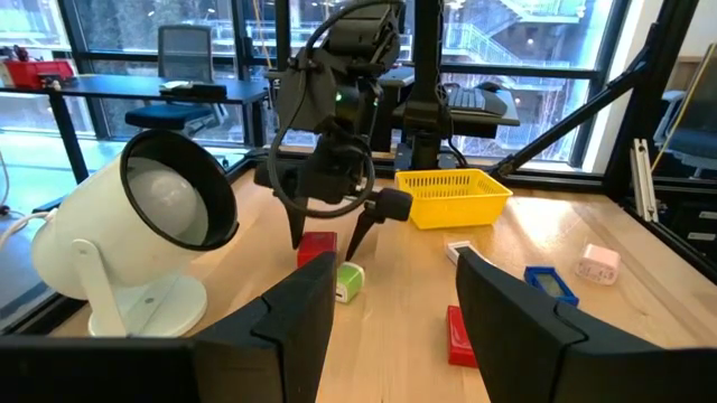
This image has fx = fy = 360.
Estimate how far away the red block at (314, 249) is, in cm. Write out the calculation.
Actual size ≈ 4.5 cm
Edges: (298, 249), (336, 249)
Apparent size = 336 - 298 = 38 px
Depth = focal length * actual size / apparent size = 360 * 4.5 / 38 = 42.6 cm
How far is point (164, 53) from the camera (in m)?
2.886
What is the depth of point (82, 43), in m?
3.389
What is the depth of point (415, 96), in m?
0.650
